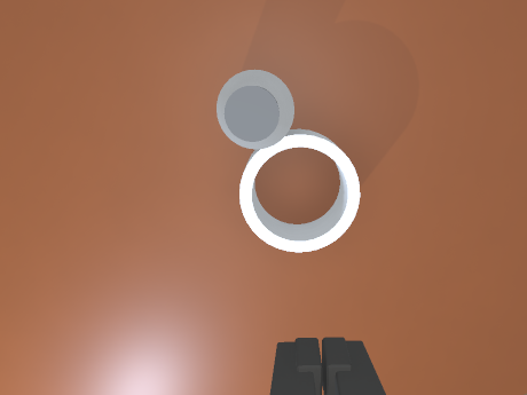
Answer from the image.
Measured along the approach axis, the fingertips are short of the roll of tape at [305, 231] by 26.5 cm.
The fingertips will meet the bottle at [256, 109] after a gripper-frame move of 2.4 cm to the left, 6.2 cm up and 14.4 cm forward.
To be in line with the spot at [69, 241], the fingertips should slide 20.3 cm to the left.
Counting only the direction the gripper points, the spot at [69, 241] is ahead of the jaw tips by 28.8 cm.
